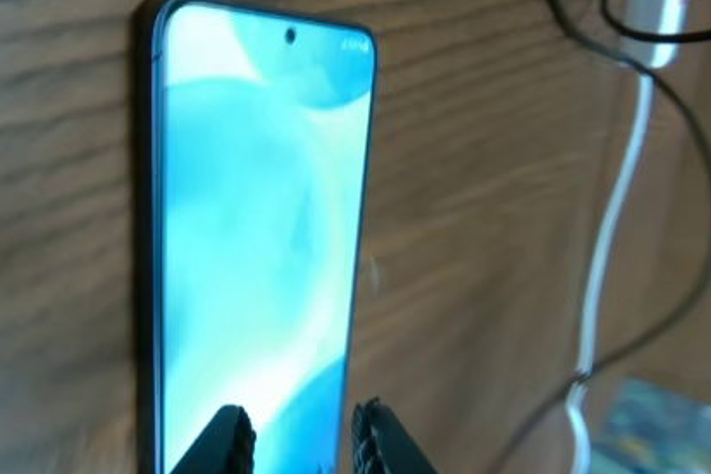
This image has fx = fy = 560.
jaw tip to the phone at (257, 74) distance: 8.0 cm
